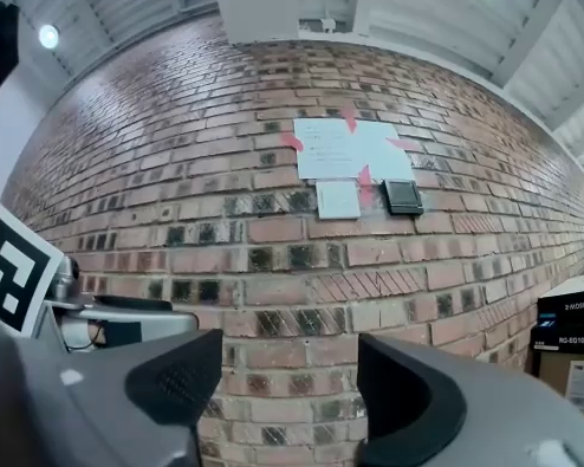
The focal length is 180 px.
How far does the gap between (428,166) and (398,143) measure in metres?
0.102

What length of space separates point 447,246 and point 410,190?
0.156 metres

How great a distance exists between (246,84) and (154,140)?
377 mm

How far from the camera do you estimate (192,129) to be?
47.3 cm

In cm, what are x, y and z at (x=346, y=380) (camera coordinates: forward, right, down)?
(26.1, 10.3, 26.8)

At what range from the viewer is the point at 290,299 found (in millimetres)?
314

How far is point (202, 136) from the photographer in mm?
458

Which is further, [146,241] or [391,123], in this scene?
[391,123]

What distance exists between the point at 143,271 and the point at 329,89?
0.767m

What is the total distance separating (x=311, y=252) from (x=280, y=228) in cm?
7.8

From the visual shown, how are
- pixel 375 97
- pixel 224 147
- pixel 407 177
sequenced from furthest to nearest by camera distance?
pixel 375 97
pixel 224 147
pixel 407 177

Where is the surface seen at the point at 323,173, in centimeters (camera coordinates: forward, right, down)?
(40.0, 7.2, -13.9)

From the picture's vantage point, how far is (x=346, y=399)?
247 mm

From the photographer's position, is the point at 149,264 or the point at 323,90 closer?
the point at 149,264

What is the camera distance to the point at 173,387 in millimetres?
44

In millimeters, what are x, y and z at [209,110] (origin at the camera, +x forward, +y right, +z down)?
(500, -267, -410)

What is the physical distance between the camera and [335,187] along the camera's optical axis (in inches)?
14.99

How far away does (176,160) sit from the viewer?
43.3 cm

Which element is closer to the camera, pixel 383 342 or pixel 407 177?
pixel 383 342

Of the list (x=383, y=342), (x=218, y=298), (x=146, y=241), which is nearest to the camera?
(x=383, y=342)

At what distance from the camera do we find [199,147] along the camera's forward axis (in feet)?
1.459

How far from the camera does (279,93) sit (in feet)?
1.682

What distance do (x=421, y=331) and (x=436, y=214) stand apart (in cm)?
27.1
